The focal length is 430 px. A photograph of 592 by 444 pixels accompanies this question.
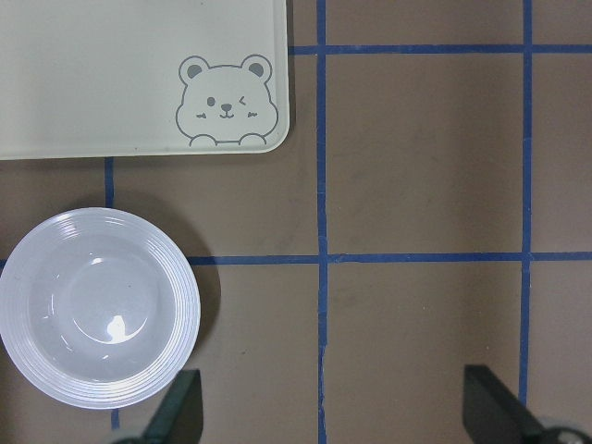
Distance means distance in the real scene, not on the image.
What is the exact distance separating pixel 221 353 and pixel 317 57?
1.179 ft

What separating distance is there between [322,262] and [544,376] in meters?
0.297

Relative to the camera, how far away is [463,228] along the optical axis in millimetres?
499

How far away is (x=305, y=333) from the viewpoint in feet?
1.651

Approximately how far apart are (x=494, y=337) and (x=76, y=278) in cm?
48.8

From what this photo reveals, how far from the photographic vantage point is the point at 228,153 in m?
0.492

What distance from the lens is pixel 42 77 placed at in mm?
485

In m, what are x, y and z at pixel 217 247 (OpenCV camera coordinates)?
(-0.093, 0.029, 0.498)

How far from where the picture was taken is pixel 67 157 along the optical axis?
49.1 cm

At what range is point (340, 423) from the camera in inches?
19.99

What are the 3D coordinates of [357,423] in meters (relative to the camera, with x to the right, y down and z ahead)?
(0.070, 0.238, 0.508)

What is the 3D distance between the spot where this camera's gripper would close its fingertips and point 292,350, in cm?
35.6

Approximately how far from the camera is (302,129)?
49.3 centimetres

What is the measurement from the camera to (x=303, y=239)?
499mm

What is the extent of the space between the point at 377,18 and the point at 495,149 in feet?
0.659

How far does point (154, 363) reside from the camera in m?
0.483

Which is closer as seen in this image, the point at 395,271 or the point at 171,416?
the point at 171,416

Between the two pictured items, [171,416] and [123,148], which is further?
[123,148]

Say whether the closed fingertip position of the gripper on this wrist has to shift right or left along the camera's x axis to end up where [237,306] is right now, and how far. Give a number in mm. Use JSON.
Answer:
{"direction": "left", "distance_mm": 82}

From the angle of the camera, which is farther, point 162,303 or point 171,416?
point 162,303

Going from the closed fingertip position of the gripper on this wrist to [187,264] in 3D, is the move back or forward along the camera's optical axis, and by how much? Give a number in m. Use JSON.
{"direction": "forward", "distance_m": 0.307}

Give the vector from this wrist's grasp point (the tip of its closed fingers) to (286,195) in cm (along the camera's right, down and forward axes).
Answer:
(-2.5, -8.8, 33.6)

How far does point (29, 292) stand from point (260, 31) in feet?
1.276

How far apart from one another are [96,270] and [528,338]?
507mm

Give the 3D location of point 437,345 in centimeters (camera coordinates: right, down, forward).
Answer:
(16.3, 14.5, 50.5)
